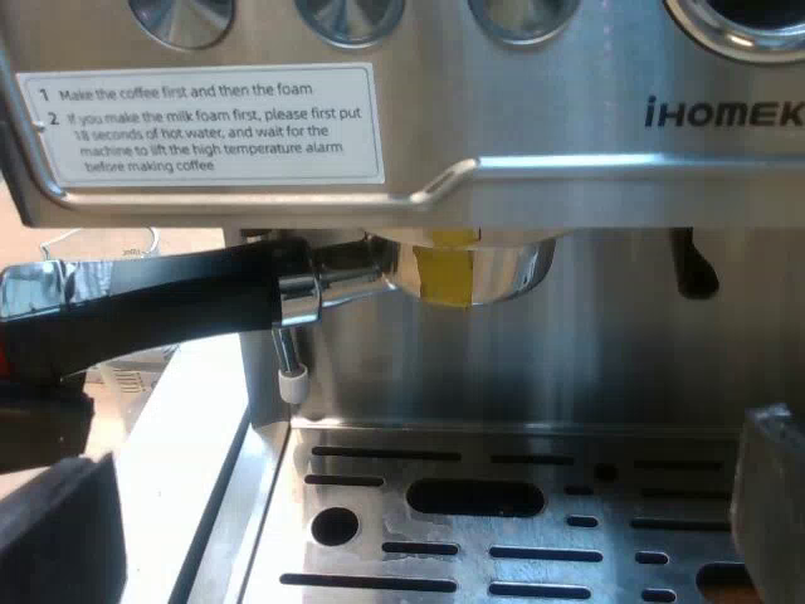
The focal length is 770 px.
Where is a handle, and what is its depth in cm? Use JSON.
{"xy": [165, 307], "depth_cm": 20.9}
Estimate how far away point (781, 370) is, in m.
0.318
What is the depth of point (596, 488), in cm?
31.7
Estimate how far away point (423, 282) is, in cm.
21.4
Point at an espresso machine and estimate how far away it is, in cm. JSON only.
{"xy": [566, 164], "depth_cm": 15.1}
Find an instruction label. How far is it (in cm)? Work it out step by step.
Pixel: (201, 126)
Opposite edges: (42, 133), (377, 125)
Size in pixels = sqrt((377 - 42)^2 + (133 - 125)^2) = 335 px
Actual size: about 6.8 cm
Distance from the camera = focal length * actual size / size in pixels = 770 * 6.8 / 335 = 15.6 cm
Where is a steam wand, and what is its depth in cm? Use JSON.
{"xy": [289, 365], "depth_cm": 32.8}
